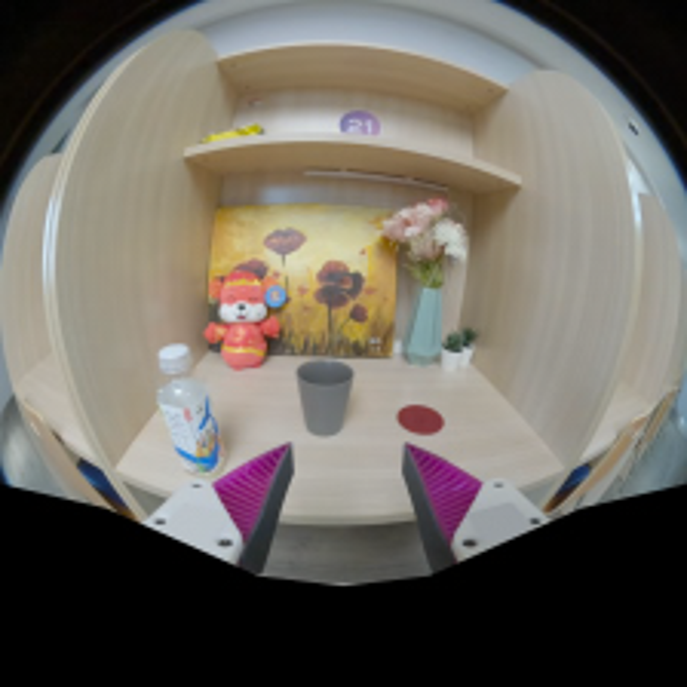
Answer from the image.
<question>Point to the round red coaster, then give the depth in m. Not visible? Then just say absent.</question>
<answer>x=421, y=418, 0.470m</answer>
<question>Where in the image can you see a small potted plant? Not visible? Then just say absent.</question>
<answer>x=458, y=351</answer>
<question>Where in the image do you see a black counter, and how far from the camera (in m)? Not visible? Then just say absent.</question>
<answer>absent</answer>
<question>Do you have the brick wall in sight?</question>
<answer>No</answer>
